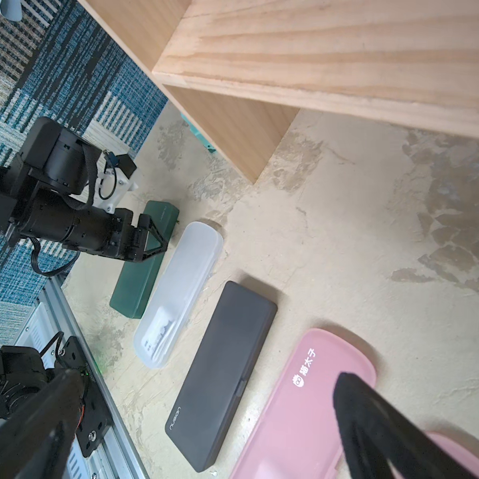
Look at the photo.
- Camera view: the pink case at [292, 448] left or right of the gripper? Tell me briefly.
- Right, judging by the image.
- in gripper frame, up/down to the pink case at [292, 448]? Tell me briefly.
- 20.0 centimeters down in the wrist view.
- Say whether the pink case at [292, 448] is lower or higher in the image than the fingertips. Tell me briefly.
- The pink case at [292, 448] is lower in the image.
